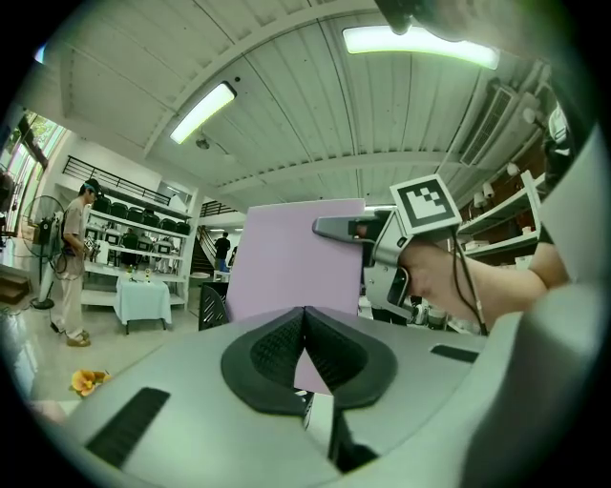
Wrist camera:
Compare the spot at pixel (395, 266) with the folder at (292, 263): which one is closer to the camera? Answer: The spot at pixel (395, 266)
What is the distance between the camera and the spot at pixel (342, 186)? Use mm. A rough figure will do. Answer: 2927 mm
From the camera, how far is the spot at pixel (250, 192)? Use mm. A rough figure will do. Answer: 3451 mm
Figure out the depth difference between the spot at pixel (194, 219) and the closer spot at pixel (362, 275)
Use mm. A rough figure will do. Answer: 2487 mm
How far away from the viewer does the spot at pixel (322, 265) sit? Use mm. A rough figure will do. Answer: 202 mm
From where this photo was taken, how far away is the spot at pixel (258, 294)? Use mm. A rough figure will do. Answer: 221 mm
